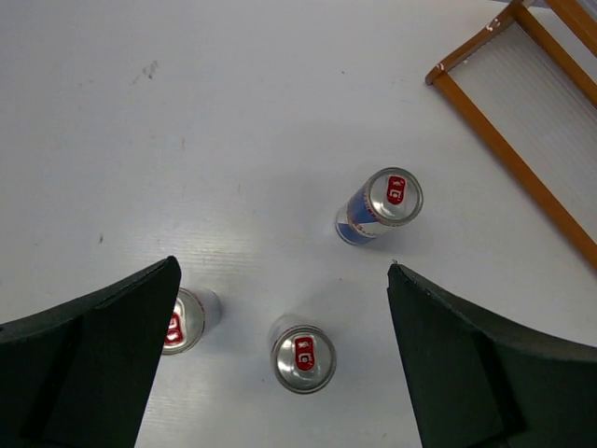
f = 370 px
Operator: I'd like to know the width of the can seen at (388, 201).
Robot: 46 mm.
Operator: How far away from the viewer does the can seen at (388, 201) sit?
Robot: 315 mm.
